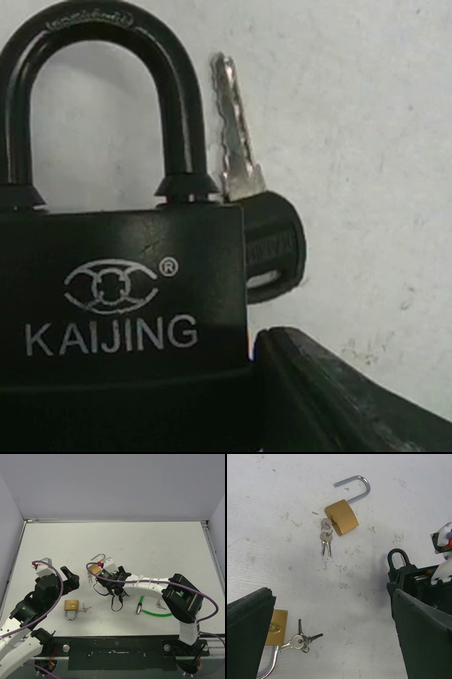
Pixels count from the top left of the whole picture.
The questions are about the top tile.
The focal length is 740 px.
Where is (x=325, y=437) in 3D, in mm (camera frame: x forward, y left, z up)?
(100, -13, -28)

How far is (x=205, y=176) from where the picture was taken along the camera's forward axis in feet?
0.463

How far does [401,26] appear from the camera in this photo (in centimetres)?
21.0

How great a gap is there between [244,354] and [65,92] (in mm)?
75

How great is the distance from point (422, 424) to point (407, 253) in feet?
0.437

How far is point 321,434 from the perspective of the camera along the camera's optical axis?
0.337 ft

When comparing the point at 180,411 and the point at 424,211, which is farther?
the point at 424,211

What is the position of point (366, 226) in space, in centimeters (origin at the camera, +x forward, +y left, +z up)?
(21.4, -3.9, 0.0)

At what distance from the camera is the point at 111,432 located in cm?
12.8

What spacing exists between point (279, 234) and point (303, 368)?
8.0 cm

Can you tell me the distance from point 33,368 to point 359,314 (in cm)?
11.6

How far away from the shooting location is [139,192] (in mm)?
180

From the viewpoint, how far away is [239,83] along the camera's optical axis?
0.618 feet

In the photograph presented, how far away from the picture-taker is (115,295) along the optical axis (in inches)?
4.97

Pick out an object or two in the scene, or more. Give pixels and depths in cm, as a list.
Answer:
- black KAIJING padlock [105, 322]: 12.6 cm

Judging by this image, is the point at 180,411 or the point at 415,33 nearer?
the point at 180,411

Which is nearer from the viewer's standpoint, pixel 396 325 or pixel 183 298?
pixel 183 298

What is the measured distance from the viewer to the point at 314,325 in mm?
210
